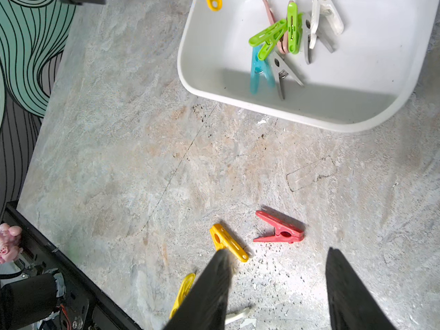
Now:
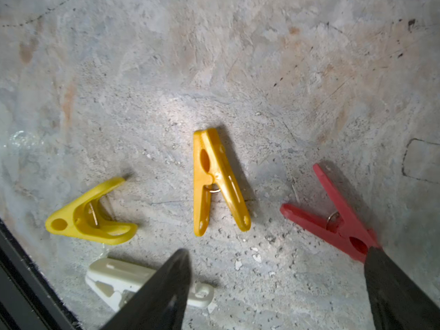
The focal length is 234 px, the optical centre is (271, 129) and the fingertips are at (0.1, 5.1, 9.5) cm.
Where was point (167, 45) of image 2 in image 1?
[191, 201]
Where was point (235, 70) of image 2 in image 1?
[216, 193]
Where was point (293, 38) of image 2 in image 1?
[230, 168]
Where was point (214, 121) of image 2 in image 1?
[217, 220]
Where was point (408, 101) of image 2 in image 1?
[277, 162]
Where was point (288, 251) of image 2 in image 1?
[270, 262]
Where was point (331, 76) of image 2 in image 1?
[248, 172]
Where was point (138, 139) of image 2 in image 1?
[194, 249]
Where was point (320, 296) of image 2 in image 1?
[295, 277]
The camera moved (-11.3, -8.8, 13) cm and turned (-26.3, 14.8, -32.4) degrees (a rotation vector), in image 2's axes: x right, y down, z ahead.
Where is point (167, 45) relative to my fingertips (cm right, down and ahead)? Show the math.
In image 1: (191, 201)
Lens distortion: small, but non-square pixels can throw off triangulation
Depth: about 13.4 cm
Right of the camera: about -6.0 cm
Down from the camera: about -4.5 cm
Offset = (right, down, depth) - fingertips = (-6.0, -4.5, 13.4) - (0.1, 5.1, 9.5) = (-6.1, -9.6, 3.9) cm
Would the fingertips close on that exact spot? no
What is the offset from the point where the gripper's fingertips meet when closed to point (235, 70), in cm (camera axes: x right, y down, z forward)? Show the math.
In image 1: (216, 193)
Lens distortion: small
Corrected for the turn = (216, 193) rotated by (26.3, -14.8, 32.4) degrees = (149, 26)
Parallax in x = 149 - 235 = -86 px
Pixels from centre = 149 - 271 = -122 px
Depth = (focal length * move right - pixels from centre * move ahead) / parallax = (234 * (-11.3) - (-122) * 13) / (-86) = (-2644.2 - (-1586)) / (-86) = -1058.2 / (-86) = 12.3 cm
Right of the camera: about -1.9 cm
Down from the camera: about -2.9 cm
Offset = (right, down, depth) - fingertips = (-1.9, -2.9, 12.3) - (0.1, 5.1, 9.5) = (-2.0, -8.0, 2.8) cm
Would the fingertips close on that exact spot? no
